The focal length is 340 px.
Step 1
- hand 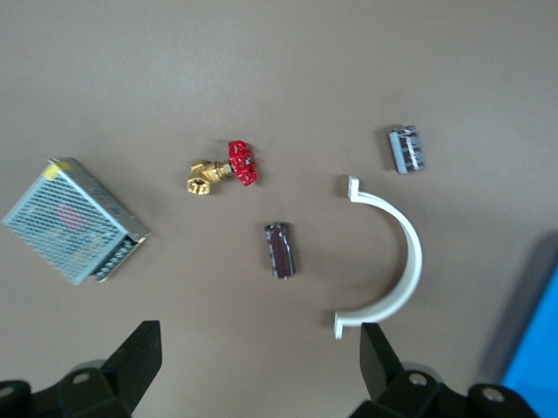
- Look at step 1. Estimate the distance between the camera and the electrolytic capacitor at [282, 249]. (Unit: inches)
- Roughly 15.8 inches from the viewpoint.
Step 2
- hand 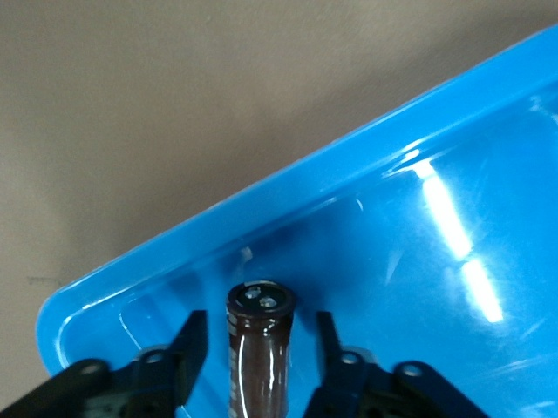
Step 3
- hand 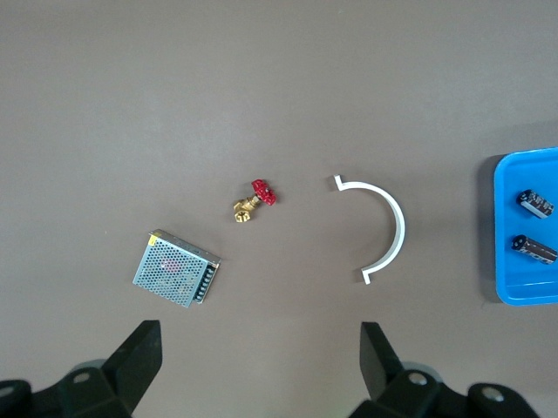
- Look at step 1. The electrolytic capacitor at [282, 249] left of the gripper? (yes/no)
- no
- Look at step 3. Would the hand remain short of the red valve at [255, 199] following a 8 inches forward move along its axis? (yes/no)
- yes
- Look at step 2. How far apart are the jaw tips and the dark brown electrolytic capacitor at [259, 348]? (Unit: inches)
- It's 1.6 inches.
